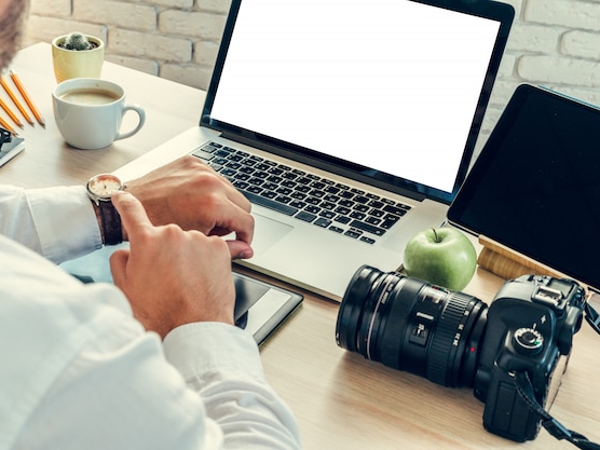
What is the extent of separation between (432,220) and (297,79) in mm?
301

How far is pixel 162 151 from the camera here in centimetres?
127

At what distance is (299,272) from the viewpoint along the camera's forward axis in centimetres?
102

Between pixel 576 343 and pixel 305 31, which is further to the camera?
pixel 305 31

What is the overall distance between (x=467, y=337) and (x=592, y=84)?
1.42m

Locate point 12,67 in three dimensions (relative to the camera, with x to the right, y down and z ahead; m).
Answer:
(-0.52, -0.28, 1.50)

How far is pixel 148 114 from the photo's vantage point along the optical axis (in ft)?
4.59

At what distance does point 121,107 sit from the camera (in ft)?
4.20

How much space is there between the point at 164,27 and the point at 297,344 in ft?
4.73

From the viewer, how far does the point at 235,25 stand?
50.6 inches

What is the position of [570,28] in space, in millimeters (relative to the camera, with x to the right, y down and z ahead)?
(657, -477, 2017)

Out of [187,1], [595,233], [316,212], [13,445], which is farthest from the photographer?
[187,1]

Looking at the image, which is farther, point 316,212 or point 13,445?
point 316,212

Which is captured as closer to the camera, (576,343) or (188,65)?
(576,343)

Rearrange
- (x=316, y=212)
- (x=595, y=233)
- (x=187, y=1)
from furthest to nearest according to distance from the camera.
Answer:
1. (x=187, y=1)
2. (x=316, y=212)
3. (x=595, y=233)

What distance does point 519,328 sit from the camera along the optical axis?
32.0 inches

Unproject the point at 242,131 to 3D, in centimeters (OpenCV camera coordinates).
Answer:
(-9, -15, 128)

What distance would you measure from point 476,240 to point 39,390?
2.53 feet

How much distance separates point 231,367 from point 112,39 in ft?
5.33

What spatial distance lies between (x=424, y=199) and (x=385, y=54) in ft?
0.70

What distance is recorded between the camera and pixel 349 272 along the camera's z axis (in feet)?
3.37

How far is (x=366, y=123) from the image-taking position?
47.4 inches

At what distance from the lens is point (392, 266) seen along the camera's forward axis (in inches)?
41.0
